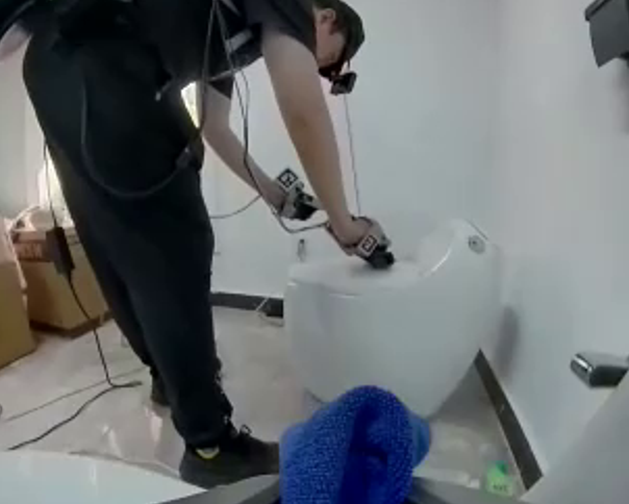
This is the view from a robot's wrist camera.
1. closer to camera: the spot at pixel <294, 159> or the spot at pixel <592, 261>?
In the depth comparison of the spot at pixel <294, 159> and the spot at pixel <592, 261>, the closer one is the spot at pixel <592, 261>.
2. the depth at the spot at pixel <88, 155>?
Seen from the camera, the spot at pixel <88, 155> lies at a depth of 19.3 in.
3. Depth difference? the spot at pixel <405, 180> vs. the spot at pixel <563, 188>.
The extra depth of the spot at pixel <405, 180> over the spot at pixel <563, 188> is 31.0 in.
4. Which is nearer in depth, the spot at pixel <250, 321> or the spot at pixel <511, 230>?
Between the spot at pixel <250, 321> and the spot at pixel <511, 230>, the lens is nearest to the spot at pixel <511, 230>.
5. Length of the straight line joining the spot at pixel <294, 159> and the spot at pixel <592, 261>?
The distance of the spot at pixel <294, 159> from the spot at pixel <592, 261> is about 55.9 in.
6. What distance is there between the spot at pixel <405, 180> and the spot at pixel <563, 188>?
distance from the spot at pixel <405, 180> to the spot at pixel <563, 188> is roughly 32.8 in
